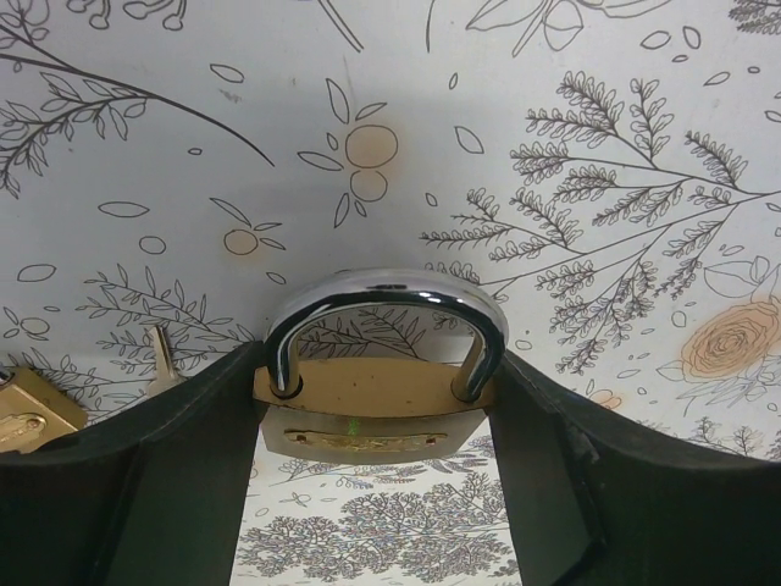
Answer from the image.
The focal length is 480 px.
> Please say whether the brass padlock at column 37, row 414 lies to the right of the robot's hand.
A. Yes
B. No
B
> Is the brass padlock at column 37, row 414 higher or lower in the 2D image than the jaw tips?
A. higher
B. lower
B
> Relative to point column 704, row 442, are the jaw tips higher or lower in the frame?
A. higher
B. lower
A
